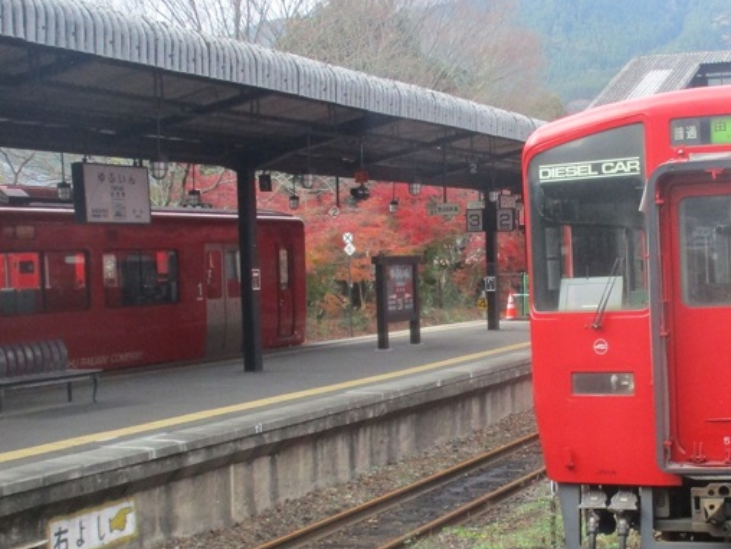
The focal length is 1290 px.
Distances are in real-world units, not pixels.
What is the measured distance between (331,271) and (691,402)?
23854mm

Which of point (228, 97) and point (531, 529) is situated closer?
point (531, 529)

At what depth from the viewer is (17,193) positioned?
54.5 ft

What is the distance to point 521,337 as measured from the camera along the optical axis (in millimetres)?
24909

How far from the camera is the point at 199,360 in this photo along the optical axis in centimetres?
2048

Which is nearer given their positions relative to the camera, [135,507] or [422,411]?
[135,507]

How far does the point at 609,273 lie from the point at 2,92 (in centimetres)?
799

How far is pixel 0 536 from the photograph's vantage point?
9134 mm

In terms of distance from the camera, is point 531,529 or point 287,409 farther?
point 287,409

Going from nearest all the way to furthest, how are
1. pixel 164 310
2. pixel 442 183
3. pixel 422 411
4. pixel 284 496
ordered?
pixel 284 496
pixel 422 411
pixel 164 310
pixel 442 183

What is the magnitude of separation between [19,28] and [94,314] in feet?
27.5

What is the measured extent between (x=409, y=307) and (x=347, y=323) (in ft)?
25.7

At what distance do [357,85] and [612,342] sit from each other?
26.9 ft

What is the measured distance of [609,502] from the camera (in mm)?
6893

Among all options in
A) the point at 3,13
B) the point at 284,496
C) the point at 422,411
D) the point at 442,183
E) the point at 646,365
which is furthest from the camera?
the point at 442,183

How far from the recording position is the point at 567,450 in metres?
6.96

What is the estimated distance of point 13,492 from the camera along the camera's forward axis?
914cm

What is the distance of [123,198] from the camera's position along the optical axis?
51.9ft

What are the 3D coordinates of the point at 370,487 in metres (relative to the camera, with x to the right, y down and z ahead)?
(0.05, 2.19, 13.22)

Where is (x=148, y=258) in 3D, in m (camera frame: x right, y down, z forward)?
(-3.08, -0.21, 19.07)

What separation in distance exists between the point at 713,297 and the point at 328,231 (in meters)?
22.1

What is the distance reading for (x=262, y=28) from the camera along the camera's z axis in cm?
3820

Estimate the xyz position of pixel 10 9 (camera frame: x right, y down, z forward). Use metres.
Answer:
(-2.58, -1.93, 10.02)
